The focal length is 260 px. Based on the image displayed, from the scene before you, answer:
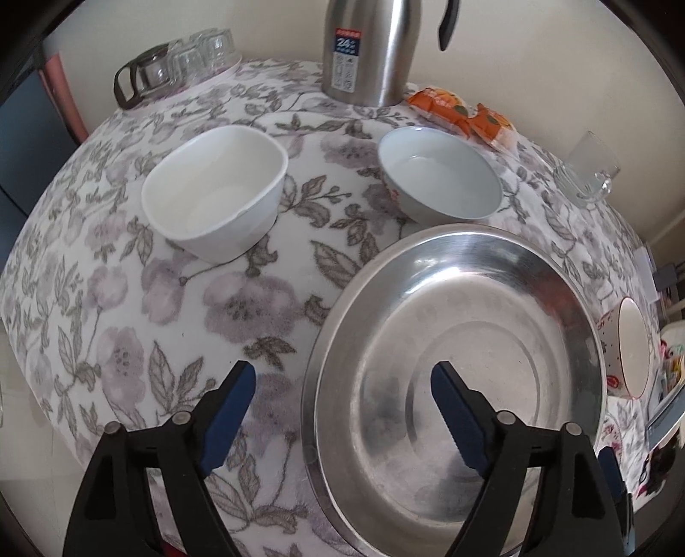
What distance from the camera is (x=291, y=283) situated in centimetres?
19.7

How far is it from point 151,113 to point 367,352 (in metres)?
0.517

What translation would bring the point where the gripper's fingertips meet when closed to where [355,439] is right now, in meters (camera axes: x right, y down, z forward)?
(0.008, 0.048, 0.004)

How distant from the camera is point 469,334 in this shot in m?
0.161

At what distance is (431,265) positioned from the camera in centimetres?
16.7

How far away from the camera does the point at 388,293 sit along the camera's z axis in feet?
0.513

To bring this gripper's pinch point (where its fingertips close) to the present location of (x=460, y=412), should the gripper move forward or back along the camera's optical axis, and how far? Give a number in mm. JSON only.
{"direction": "back", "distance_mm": 49}

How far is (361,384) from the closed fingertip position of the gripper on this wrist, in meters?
0.027

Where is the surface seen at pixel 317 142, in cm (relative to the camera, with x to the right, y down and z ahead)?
(-2.6, -16.6, 25.3)

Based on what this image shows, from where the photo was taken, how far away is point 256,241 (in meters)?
0.201

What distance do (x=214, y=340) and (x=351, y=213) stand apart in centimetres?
15.5

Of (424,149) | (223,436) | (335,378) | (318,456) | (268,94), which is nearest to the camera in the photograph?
(223,436)

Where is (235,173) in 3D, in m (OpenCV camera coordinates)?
(-0.103, -0.117, 0.221)

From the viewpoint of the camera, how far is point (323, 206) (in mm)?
225

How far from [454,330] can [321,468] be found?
0.380 ft

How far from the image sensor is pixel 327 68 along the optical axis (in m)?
0.264

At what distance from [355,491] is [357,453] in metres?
0.024

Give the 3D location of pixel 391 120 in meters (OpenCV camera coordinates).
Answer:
(0.065, -0.230, 0.288)

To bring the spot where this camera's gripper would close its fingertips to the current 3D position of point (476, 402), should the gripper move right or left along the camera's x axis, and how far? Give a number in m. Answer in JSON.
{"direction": "right", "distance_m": 0.048}

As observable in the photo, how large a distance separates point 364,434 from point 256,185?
0.222m

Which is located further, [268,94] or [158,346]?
[268,94]

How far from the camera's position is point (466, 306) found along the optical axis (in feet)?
0.545

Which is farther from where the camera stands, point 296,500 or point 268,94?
point 268,94

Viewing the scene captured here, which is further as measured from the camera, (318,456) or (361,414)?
(361,414)

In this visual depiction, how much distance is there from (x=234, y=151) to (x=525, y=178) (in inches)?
14.06

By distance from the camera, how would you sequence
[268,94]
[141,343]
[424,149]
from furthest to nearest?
[268,94] → [424,149] → [141,343]

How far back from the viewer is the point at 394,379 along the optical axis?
149 millimetres
